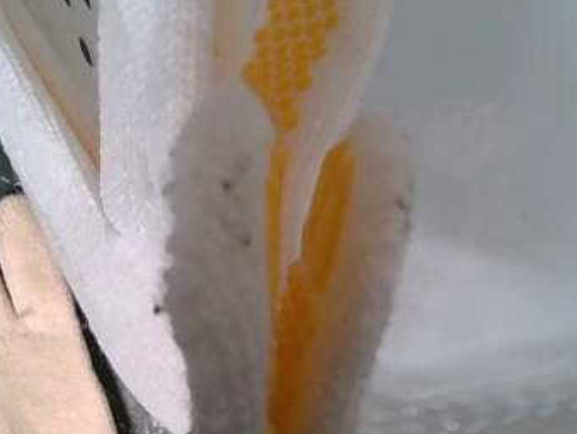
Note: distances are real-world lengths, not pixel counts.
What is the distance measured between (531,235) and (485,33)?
0.250 ft

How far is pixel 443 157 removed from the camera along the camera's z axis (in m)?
0.248

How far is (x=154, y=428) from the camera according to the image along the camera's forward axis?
0.279 m

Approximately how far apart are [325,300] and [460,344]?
20.3cm

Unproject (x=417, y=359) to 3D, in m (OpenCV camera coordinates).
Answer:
(0.053, 0.059, 0.268)

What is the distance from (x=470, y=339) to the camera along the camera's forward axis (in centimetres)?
26.6

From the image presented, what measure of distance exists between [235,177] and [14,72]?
0.085 metres

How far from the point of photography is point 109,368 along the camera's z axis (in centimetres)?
27.2

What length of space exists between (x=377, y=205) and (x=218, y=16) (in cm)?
5.7

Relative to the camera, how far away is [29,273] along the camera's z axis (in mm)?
258

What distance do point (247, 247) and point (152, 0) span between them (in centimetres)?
7.0

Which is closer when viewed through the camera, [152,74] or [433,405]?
[152,74]

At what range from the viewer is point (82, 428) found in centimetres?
27.4

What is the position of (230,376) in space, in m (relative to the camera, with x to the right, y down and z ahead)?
(-0.006, 0.017, 0.070)

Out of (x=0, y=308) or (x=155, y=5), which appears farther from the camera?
(x=0, y=308)

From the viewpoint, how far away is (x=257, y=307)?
0.071 metres

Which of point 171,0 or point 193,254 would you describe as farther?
point 171,0

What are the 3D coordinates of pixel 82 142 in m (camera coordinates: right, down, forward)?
(-0.043, -0.015, 0.141)

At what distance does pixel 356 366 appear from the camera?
0.253ft

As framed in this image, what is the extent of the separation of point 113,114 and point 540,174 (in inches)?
6.72

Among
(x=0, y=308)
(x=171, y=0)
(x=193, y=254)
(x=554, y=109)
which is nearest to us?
(x=193, y=254)

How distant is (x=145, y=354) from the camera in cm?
14.7

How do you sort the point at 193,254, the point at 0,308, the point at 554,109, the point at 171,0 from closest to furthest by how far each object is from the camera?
the point at 193,254, the point at 171,0, the point at 554,109, the point at 0,308
